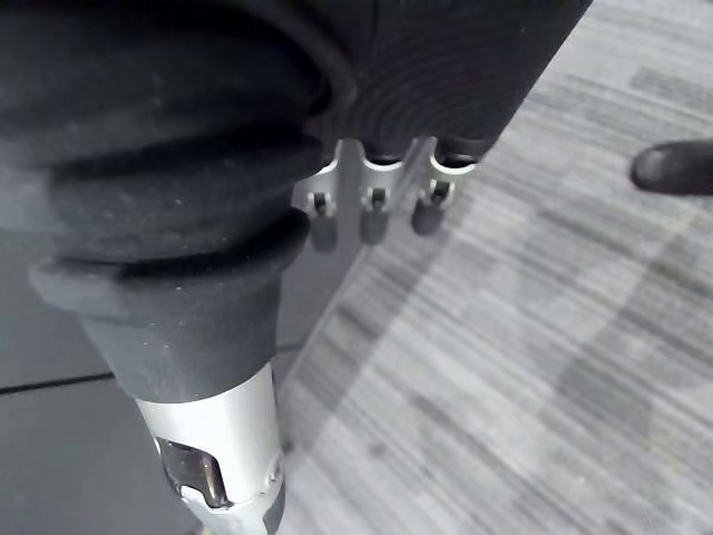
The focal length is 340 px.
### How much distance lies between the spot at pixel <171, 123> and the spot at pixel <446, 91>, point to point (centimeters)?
It's about 5.7 cm.

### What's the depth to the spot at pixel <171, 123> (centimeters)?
Roughly 4.5 cm.

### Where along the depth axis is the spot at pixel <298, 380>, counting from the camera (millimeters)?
Roughly 782 mm.

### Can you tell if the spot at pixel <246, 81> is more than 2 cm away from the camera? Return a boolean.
True

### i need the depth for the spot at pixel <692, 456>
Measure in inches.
Somewhere near 17.6 in.

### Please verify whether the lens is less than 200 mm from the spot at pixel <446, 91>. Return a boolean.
True

